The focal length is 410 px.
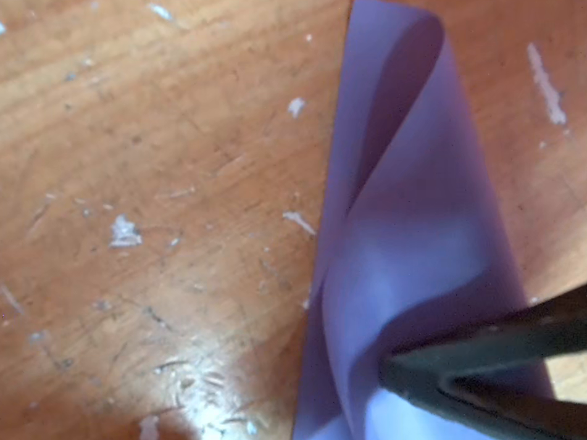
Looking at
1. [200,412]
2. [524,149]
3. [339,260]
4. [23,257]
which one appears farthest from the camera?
[524,149]

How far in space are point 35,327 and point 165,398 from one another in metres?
0.033

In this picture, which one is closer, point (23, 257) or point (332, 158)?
point (23, 257)

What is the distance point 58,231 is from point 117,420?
4.1 centimetres

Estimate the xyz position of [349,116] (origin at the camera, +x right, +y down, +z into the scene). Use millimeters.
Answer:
(13, -24, 115)

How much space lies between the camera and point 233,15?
0.320 feet

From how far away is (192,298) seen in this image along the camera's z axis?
9.3 cm

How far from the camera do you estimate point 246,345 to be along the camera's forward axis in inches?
3.94

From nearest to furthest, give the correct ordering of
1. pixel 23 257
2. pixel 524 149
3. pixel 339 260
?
pixel 23 257, pixel 339 260, pixel 524 149

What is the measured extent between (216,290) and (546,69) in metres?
0.127

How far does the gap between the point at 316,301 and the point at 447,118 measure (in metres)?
0.061

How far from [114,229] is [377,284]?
7.1cm

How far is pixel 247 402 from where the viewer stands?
3.96 inches

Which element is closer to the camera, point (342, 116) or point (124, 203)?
point (124, 203)

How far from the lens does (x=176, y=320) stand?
0.091 metres

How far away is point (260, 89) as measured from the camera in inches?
4.00

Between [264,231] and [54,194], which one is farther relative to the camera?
[264,231]

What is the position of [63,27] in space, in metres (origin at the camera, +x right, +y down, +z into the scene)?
(-0.046, -0.036, 0.078)

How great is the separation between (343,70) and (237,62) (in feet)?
0.096

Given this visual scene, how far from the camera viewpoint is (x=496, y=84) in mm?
144

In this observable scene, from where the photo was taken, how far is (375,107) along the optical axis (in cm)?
12.0

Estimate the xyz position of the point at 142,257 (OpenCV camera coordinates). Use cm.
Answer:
(-3.3, 0.8, 8.6)

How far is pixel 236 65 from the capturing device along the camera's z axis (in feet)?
0.322
